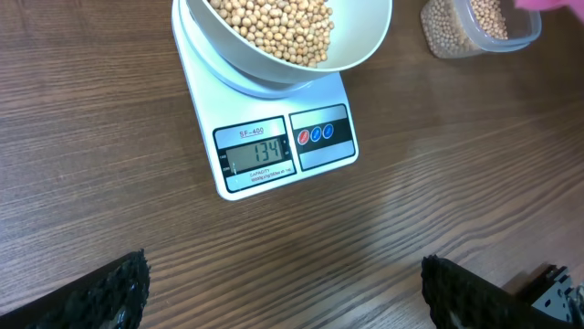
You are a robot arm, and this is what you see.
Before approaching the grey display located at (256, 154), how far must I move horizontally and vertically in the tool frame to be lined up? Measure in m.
Left 0.031 metres, down 0.034 metres
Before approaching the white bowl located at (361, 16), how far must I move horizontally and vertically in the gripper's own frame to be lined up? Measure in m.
Right 0.060 metres, up 0.075 metres
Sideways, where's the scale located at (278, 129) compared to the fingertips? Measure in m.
Left 0.013 metres
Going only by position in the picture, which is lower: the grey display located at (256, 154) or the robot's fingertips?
The robot's fingertips
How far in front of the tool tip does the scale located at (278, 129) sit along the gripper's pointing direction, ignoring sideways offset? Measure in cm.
18.6 centimetres
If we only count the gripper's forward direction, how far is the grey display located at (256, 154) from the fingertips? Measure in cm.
16.6 centimetres
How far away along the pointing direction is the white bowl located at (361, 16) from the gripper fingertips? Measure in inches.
8.6 inches
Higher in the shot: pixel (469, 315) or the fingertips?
The fingertips
